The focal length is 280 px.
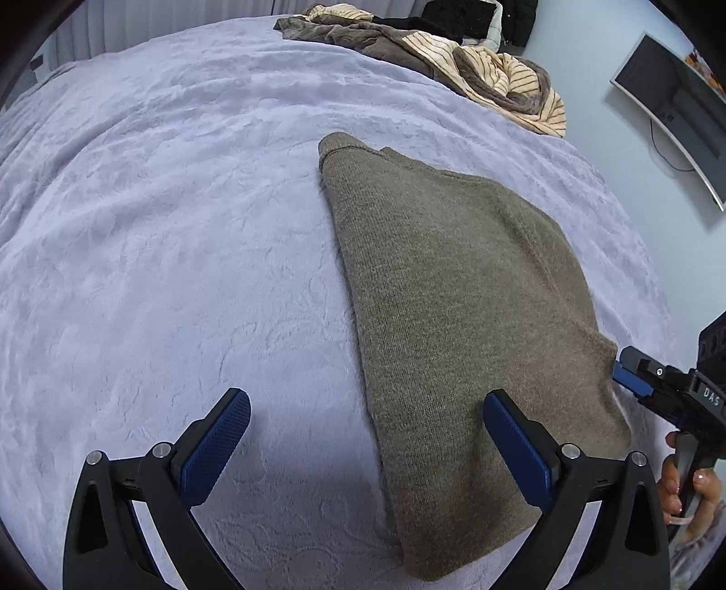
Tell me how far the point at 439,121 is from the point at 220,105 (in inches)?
10.82

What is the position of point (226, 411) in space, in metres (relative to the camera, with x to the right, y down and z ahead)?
(-0.052, 0.038, 0.090)

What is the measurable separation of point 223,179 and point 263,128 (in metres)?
0.08

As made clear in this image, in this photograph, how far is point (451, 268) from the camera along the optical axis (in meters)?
0.15

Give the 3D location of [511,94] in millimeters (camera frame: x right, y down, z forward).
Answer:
(309, -458, 402)

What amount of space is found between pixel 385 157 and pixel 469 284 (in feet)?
0.42

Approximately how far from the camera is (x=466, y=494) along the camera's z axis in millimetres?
104

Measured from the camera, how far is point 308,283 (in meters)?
0.17

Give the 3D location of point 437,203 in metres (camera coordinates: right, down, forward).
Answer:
(0.050, -0.074, 0.181)

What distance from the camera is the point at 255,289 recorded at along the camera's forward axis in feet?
0.54

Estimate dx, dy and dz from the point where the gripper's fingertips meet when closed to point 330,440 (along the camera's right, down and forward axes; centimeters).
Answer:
(-1.8, 3.2, 0.1)

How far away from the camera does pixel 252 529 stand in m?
0.10

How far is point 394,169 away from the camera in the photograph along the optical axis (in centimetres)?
18.8

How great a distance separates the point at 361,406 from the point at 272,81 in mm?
385

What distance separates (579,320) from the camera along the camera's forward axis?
0.18 meters

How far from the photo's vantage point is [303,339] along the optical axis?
0.513 ft

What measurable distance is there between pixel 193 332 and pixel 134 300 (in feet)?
0.19

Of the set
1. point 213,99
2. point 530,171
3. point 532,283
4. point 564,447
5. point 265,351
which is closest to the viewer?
point 564,447

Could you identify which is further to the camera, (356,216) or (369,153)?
(369,153)

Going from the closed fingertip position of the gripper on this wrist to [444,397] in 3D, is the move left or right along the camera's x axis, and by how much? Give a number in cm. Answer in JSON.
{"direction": "right", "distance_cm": 3.6}

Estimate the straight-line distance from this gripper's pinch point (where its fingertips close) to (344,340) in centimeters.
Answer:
3.7

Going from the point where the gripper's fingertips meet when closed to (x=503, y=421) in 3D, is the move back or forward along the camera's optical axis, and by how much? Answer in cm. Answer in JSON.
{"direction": "back", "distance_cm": 4.0}

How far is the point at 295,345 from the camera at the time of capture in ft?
0.51

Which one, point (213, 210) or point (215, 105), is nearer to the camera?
point (213, 210)

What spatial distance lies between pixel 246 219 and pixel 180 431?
0.15 meters

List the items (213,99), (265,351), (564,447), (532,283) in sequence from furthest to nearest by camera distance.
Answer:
(213,99)
(532,283)
(265,351)
(564,447)

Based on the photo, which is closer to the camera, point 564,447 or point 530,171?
point 564,447
